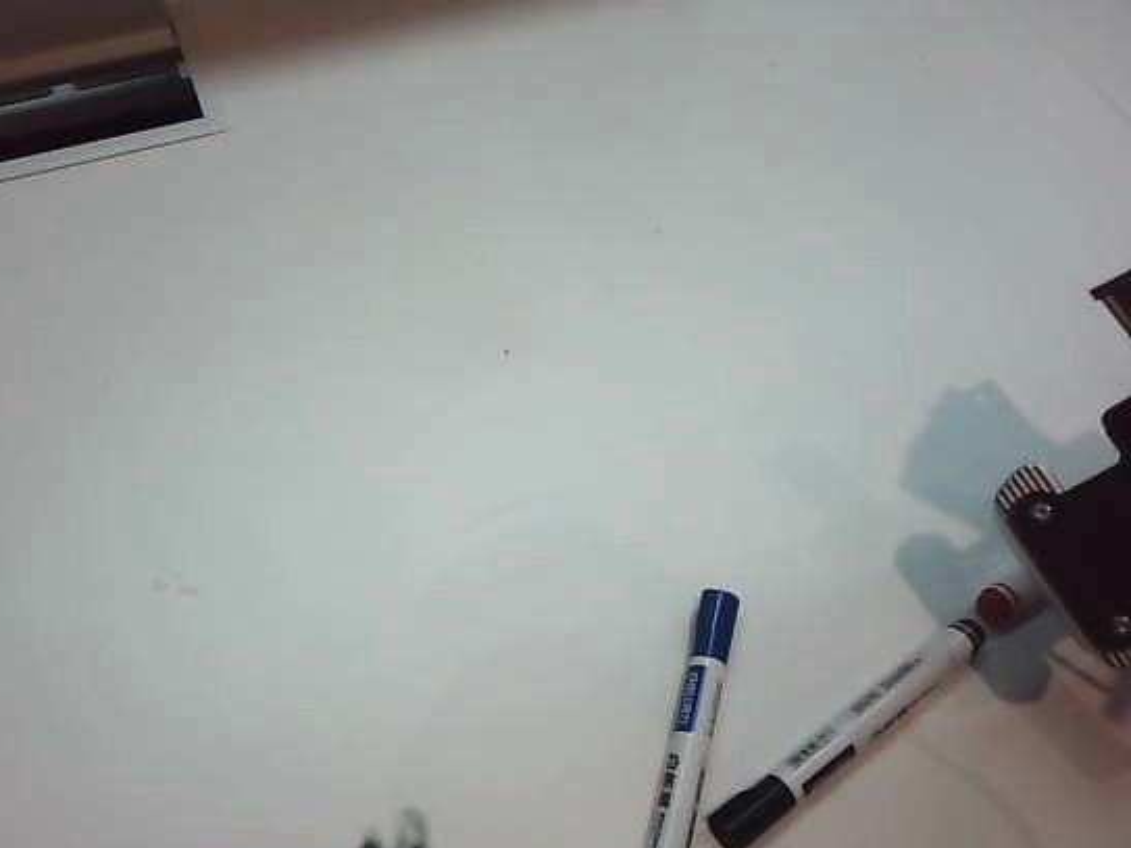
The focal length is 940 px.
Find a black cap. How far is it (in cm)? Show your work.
Pixel: (752, 811)
Edges: (719, 838), (782, 784)
Size in pixels = √((782 − 719)² + (838 − 784)²) = 83 px
Physical size ≈ 3.2 cm
Distance = focal length × physical size ÷ size in pixels = 940 × 3.2 ÷ 83 = 36.2 cm
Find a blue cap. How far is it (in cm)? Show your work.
Pixel: (717, 613)
Edges: (708, 654), (721, 590)
Size in pixels = √((721 − 708)² + (654 − 590)²) = 65 px
Physical size ≈ 2.8 cm
Distance = focal length × physical size ÷ size in pixels = 940 × 2.8 ÷ 65 = 40.5 cm
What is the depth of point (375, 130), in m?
0.548
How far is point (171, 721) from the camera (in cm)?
37.9
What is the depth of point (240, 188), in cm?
52.3
